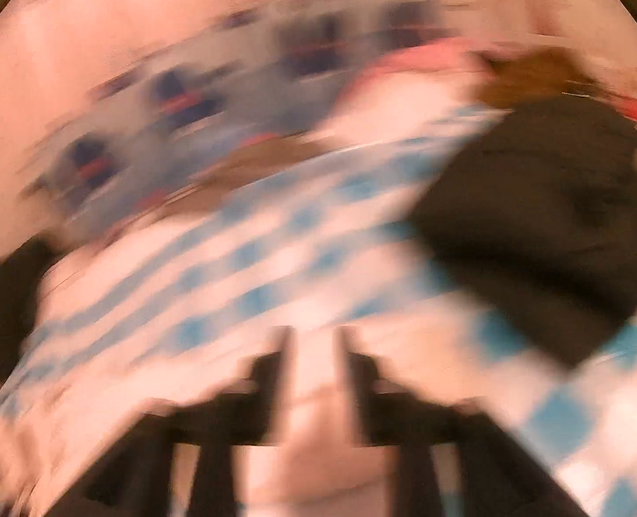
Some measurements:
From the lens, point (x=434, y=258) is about 29 cm away.
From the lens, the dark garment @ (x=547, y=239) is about 17 cm away.
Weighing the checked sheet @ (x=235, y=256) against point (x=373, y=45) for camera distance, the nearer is the checked sheet @ (x=235, y=256).
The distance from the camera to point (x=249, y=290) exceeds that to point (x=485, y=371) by 20 cm.
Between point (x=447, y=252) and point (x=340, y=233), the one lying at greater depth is point (x=340, y=233).
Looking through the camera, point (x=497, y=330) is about 20 cm away.
